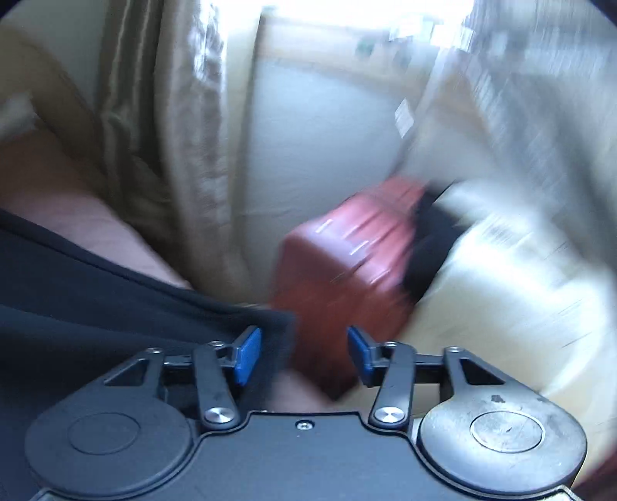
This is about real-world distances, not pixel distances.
Measure how far point (376, 448) and point (451, 362) are from each other. 4.5 cm
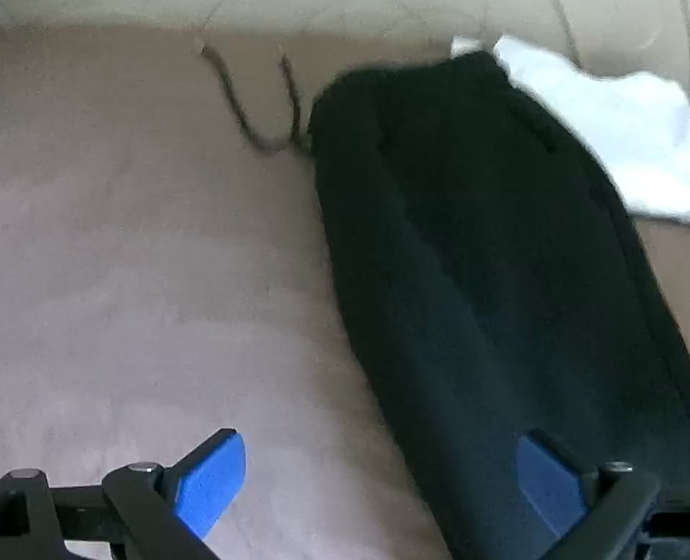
Measure how far point (565, 293) and point (613, 536) are from each other. 31.4 cm
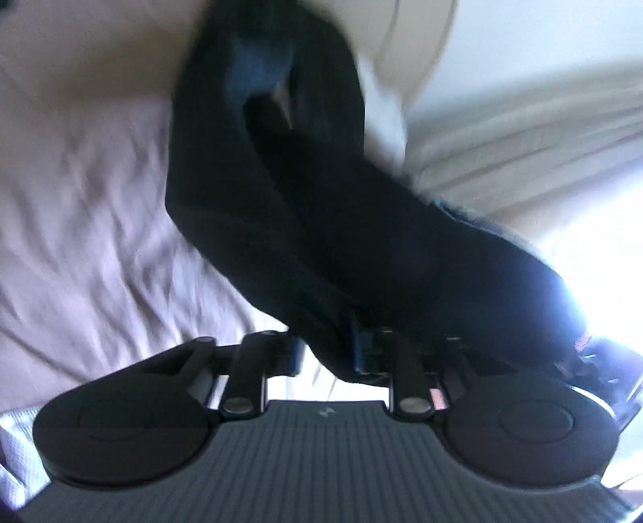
Measure how far point (200, 438) and point (453, 130) are from each other. 120.2 cm
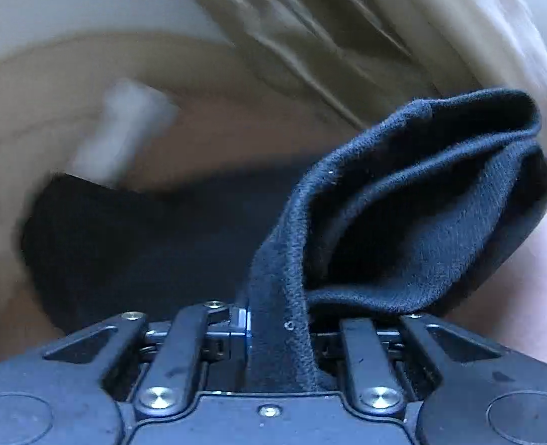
Measure how far point (437, 356) and point (359, 326) are from each other. 2.1 cm
